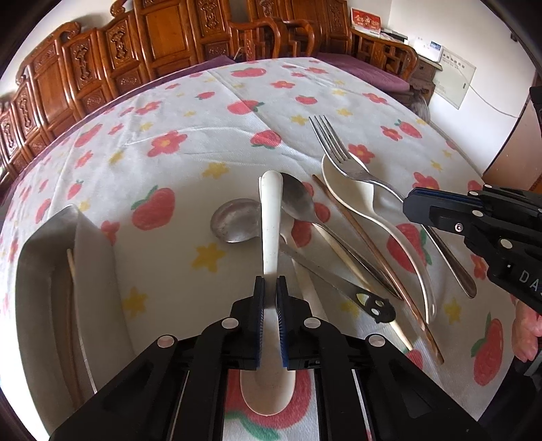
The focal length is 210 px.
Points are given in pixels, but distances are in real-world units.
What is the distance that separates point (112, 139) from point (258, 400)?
39.5 cm

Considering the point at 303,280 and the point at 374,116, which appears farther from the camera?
the point at 374,116

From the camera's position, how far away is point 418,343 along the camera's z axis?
11.4cm

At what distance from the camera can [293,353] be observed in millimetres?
67

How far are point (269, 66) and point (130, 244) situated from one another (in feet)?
1.58

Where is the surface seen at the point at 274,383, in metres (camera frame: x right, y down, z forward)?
(0.002, 0.094, 0.104)

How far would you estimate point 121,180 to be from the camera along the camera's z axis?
19.6cm

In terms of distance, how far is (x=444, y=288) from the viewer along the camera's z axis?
5.28 inches

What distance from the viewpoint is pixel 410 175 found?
7.91 inches

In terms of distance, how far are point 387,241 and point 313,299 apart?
0.08 meters

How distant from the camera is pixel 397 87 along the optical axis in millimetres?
673

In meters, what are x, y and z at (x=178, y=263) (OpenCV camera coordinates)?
(-0.071, 0.025, 0.148)

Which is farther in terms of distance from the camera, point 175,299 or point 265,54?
point 265,54

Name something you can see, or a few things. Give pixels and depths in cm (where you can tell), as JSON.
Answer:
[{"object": "steel utensil tray", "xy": [44, 271]}, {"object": "round steel spoon", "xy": [234, 221], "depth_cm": 16.7}, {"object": "large white ladle spoon", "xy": [359, 193], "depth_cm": 16.3}, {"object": "white plastic spoon", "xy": [271, 224], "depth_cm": 12.3}, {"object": "dark-ended handle", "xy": [379, 307], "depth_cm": 12.5}]

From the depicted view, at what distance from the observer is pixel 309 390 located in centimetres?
10.4

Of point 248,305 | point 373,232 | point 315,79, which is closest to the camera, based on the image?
point 248,305

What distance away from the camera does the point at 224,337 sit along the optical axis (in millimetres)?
69

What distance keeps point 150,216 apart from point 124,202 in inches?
1.82
